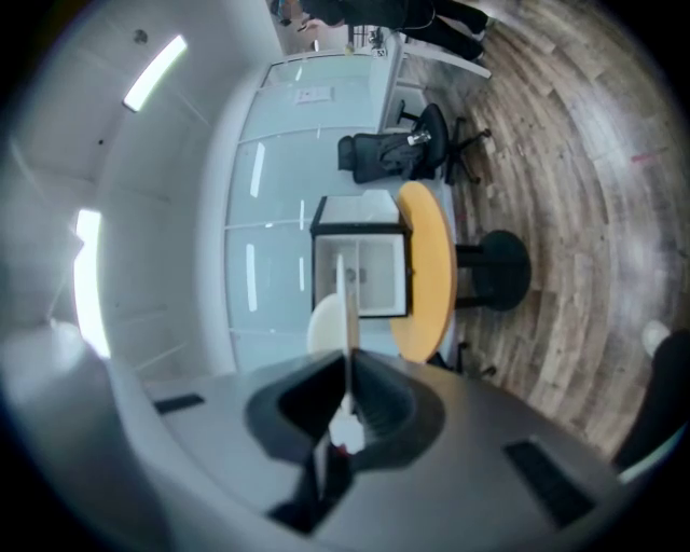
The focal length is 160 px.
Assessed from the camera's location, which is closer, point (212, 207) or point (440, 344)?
point (440, 344)

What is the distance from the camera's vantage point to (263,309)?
1396 millimetres

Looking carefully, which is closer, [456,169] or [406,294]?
[406,294]

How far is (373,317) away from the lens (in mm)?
703

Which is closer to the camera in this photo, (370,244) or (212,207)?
(370,244)

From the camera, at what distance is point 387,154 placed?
3.576ft

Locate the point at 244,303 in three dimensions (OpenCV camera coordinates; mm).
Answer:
(-997, 299, 1405)

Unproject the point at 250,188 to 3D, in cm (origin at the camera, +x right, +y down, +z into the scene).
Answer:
(-96.3, -84.4, 137.5)

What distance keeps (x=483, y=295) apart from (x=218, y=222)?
8.162ft

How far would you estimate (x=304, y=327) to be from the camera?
138.2 centimetres

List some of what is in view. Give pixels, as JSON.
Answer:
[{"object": "plate", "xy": [348, 307]}]

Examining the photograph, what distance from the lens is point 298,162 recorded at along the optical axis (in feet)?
4.423

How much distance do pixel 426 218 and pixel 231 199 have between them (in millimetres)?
1792

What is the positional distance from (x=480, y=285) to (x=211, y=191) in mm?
2739

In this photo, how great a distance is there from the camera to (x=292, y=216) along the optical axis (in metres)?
1.363

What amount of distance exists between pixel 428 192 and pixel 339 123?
1.526 m

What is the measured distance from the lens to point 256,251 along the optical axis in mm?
1388

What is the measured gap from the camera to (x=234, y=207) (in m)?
1.388
